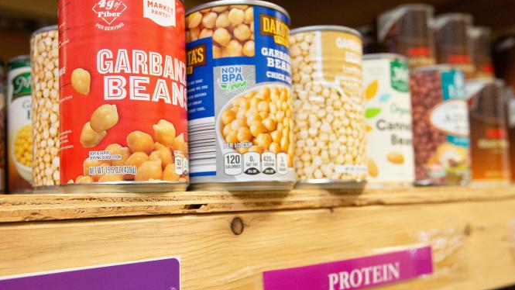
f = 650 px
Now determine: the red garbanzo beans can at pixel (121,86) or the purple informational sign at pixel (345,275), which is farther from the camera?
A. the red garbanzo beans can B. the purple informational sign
B
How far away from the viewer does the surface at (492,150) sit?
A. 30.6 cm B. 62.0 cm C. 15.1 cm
B
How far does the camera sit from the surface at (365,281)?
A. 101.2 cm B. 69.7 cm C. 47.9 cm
C
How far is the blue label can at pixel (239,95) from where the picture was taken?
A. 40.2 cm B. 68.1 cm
A
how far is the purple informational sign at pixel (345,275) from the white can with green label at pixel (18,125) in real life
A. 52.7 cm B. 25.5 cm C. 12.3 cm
B
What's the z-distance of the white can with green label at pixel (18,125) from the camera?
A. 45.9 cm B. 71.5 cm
A
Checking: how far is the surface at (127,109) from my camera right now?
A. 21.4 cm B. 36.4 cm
B
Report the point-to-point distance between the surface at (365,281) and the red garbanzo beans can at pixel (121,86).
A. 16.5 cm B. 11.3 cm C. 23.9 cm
C
